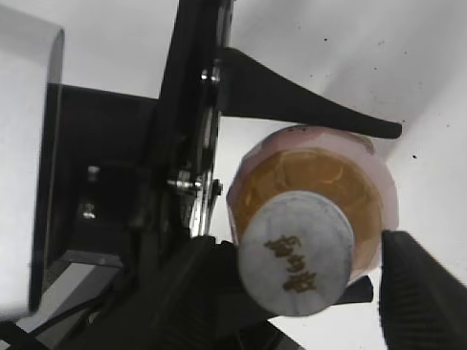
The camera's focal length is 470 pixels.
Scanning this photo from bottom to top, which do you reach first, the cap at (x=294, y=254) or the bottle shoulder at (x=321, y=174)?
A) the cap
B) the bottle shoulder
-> A)
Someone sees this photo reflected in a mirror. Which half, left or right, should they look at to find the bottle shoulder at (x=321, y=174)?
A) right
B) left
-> B)
